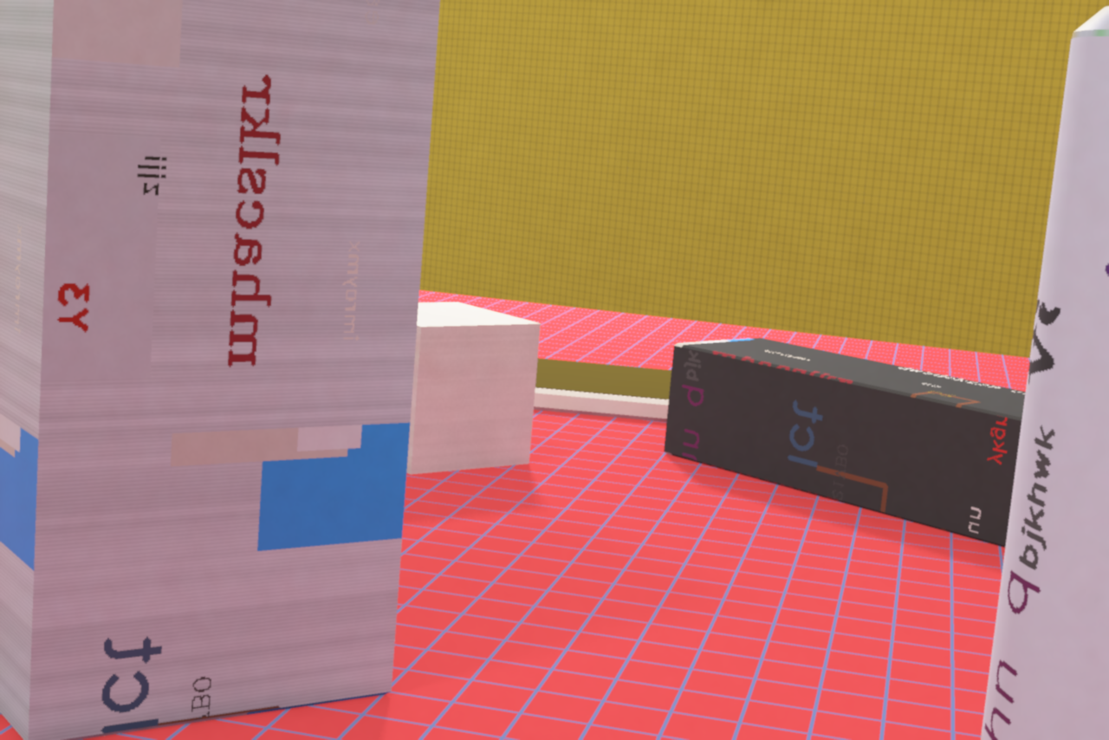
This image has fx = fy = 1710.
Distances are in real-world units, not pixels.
Judging from the image, how far is the spot at 416,382 from the spot at 1099,277? 27.6cm
I want to know how far the spot at 588,81 is from the spot at 976,2. 105.0cm
Checking: how far is the spot at 1021,684 from my camera right now? 26.5cm
Distance of the spot at 1076,381 from camera < 12cm? no
Work out how far the spot at 1004,382 is from the camera's viewpoint. 78.0cm
Work out which of the spot at 416,382 and the spot at 976,2 is closer to the camera. the spot at 416,382
